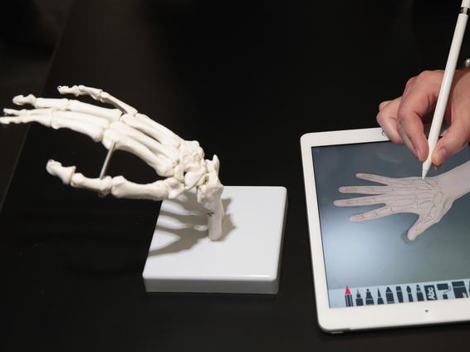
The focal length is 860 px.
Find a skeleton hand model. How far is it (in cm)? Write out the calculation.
Pixel: (129, 140)
Endpoints: (15, 97), (221, 193)
Span in the image = sqrt((221 - 15)**2 + (193 - 97)**2) = 227 px
Real span ~ 18.0 cm
Distance = focal length * real span / span in the image = 860 * 18.0 / 227 = 68.2 cm
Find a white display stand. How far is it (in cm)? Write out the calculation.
Pixel: (221, 256)
Endpoints: (144, 267), (282, 226)
Span in the image = sqrt((282 - 144)**2 + (267 - 226)**2) = 144 px
Real span ~ 12.5 cm
Distance = focal length * real span / span in the image = 860 * 12.5 / 144 = 74.7 cm
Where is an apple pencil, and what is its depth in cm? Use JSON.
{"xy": [447, 79], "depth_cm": 74.8}
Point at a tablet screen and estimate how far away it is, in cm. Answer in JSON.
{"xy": [405, 228], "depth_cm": 74.3}
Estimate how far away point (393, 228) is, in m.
0.744
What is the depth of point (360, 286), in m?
0.716
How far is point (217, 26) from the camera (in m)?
0.980
